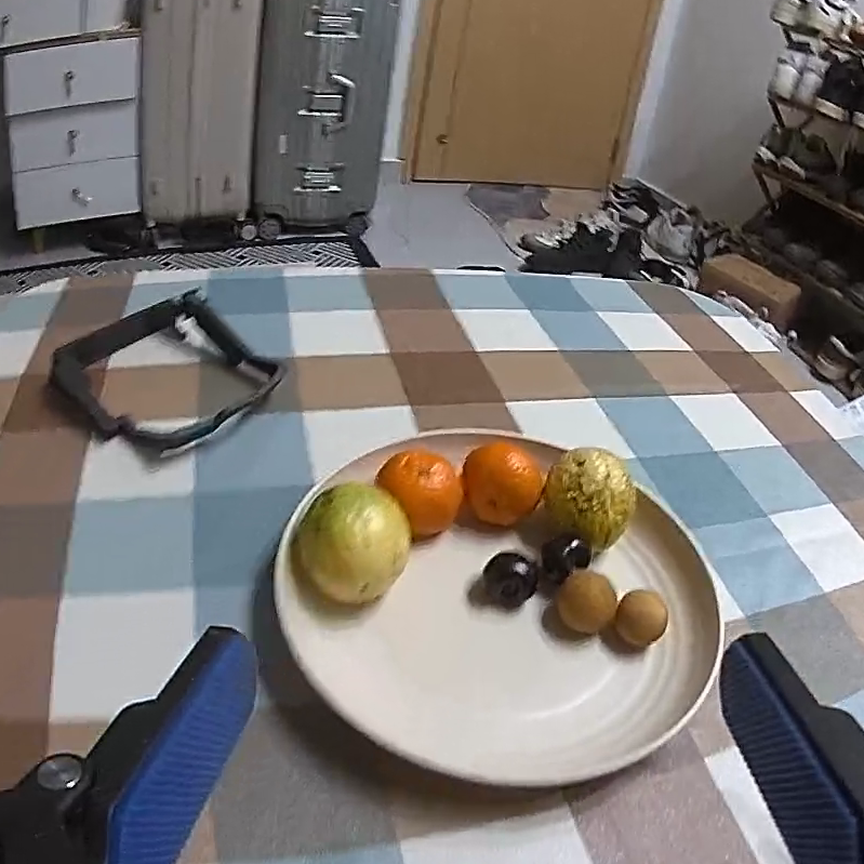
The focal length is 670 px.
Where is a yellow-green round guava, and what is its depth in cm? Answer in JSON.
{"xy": [353, 542], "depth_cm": 25.8}
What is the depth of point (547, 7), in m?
1.942
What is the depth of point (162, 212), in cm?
147.9
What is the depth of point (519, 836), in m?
0.215
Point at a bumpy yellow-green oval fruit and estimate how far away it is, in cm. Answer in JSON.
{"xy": [589, 497], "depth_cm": 30.8}
